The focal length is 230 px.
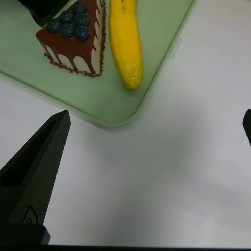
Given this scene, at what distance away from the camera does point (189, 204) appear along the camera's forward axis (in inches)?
9.04

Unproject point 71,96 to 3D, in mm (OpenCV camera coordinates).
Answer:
(-64, -34, 272)

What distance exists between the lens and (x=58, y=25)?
0.784 ft

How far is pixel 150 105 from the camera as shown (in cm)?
26.1

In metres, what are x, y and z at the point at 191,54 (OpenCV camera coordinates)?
(0.081, -0.085, 0.270)

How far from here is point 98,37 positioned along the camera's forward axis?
0.838ft

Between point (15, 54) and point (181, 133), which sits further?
point (15, 54)

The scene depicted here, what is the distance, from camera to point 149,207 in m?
0.234

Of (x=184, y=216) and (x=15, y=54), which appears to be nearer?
(x=184, y=216)

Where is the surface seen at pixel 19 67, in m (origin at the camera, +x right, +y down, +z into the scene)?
(-0.133, -0.072, 0.290)

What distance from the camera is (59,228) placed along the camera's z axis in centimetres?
24.0

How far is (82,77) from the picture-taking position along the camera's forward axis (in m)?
0.277

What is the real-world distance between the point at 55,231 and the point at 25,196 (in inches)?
7.58

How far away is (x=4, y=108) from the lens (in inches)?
11.07

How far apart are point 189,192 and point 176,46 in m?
0.173

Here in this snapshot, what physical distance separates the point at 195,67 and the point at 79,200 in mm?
200

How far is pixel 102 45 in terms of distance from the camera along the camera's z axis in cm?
27.3

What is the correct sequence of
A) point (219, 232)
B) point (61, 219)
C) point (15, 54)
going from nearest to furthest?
point (219, 232)
point (61, 219)
point (15, 54)

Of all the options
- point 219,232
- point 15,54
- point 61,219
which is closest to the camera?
point 219,232

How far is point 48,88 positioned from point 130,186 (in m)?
0.153

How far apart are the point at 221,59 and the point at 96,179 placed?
0.665ft

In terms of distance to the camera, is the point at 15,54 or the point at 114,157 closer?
the point at 114,157

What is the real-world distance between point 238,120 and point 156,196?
0.122 meters
